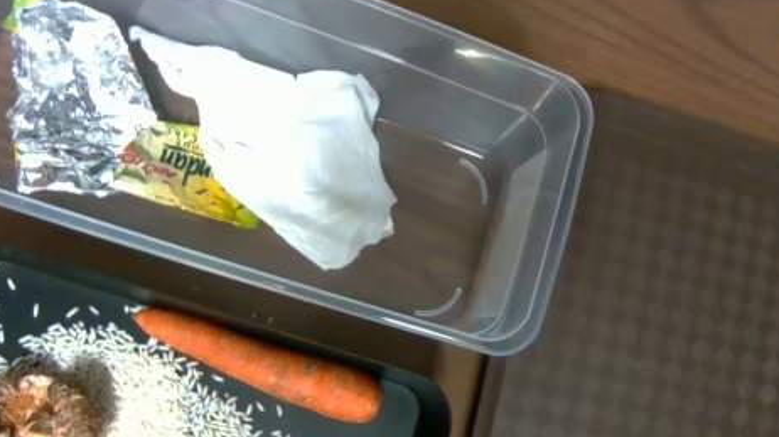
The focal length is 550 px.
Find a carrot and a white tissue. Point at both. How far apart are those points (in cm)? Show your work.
Carrot: pixel (321, 385), depth ~ 28.4 cm
White tissue: pixel (292, 149), depth ~ 29.0 cm
Gap across the image ~ 12.5 cm
Depth gap = 29.0 - 28.4 = 0.6 cm
Total distance = sqrt(gap across the image**2 + depth gap**2) = sqrt(12.5**2 + 0.6**2) = 12.5 cm
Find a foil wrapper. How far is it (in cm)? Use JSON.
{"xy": [81, 113], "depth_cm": 28.2}
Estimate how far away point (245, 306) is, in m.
0.310
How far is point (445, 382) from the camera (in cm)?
32.4
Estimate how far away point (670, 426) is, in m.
0.342
